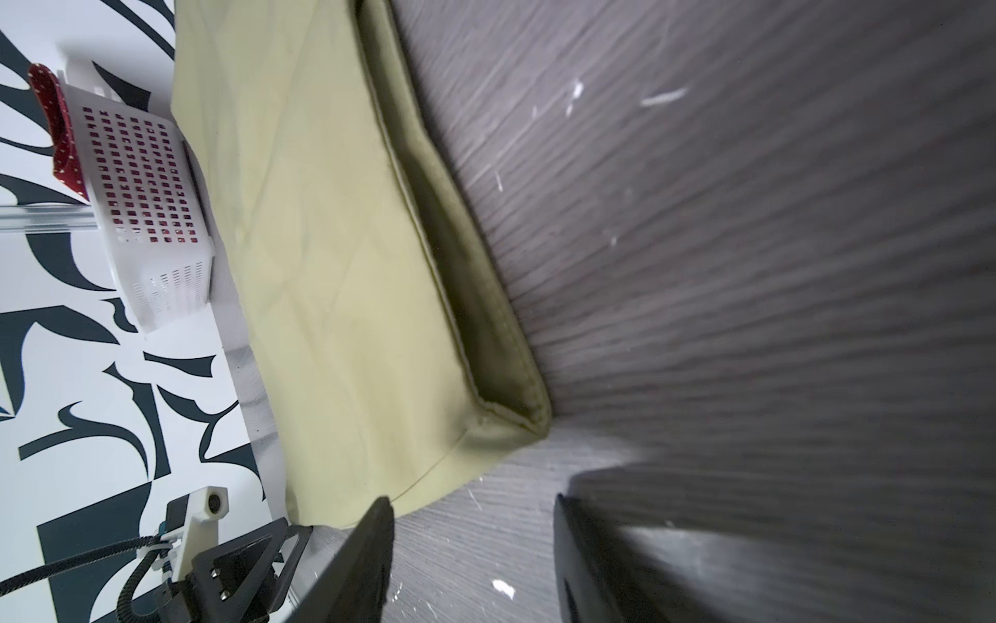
1. So how far away from us is the cloth located at (433,388) in this picture in mm?
113 millimetres
2. How far do I need to slide sideways to line up with the cloth located at (433,388) in mm?
left by 12 millimetres
